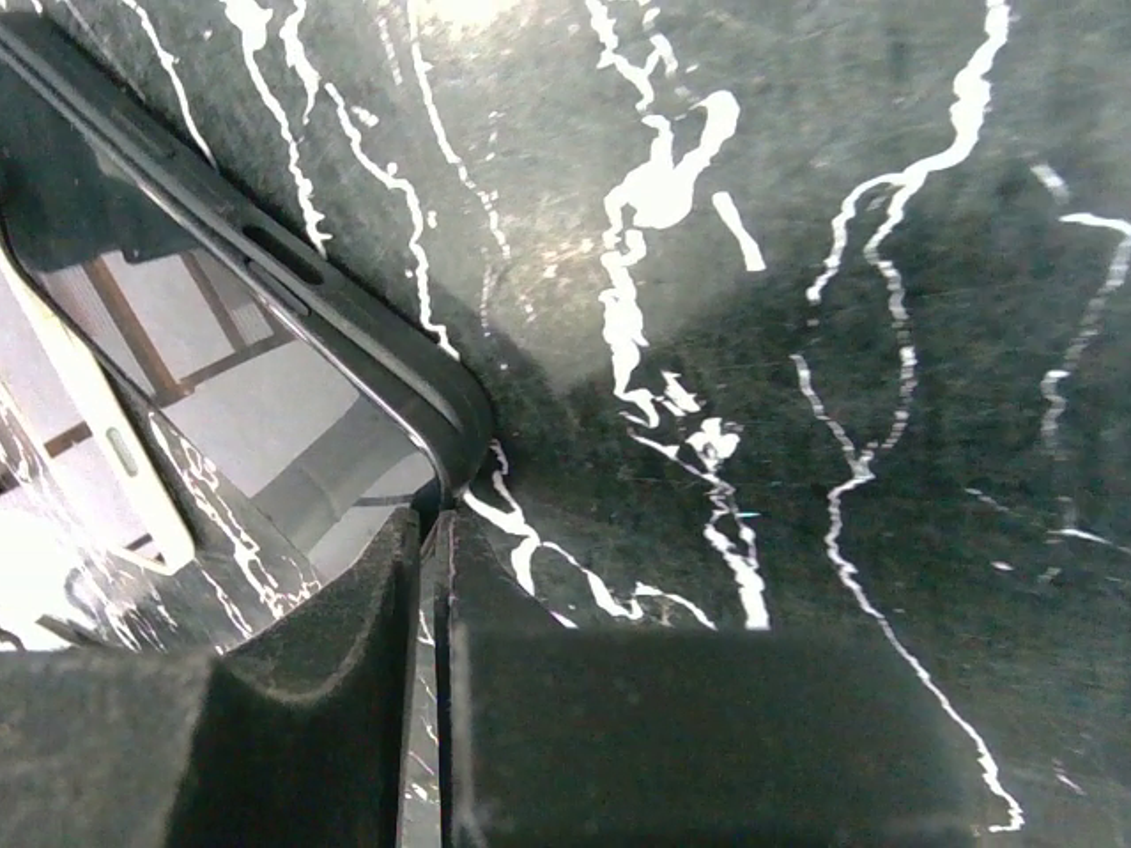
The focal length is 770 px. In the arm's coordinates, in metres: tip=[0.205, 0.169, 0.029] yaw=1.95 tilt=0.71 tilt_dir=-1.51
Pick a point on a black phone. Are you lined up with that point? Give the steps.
Black phone: at (308, 388)
Spot straight below the gripper: (482, 475)
Gap right in the picture: about -0.035 m
Gap up in the picture: about 0.014 m
Picture right, in the arm's axes = (cos(yaw), sin(yaw)) = (cos(1.95), sin(1.95)) = (-0.370, 0.929)
Picture up, in the arm's axes = (-sin(yaw), cos(yaw)) = (-0.929, -0.370)
Move = gap right * picture right + gap up * picture up = -0.035 * (-0.370, 0.929) + 0.014 * (-0.929, -0.370) = (0.000, -0.038) m
Target = tip + move = (0.205, 0.169) + (0.000, -0.038) = (0.205, 0.131) m
Length of the move = sqrt(0.000^2 + (-0.038)^2) = 0.038 m
Lined up (within 0.02 m)? 0.038 >= 0.02, so no
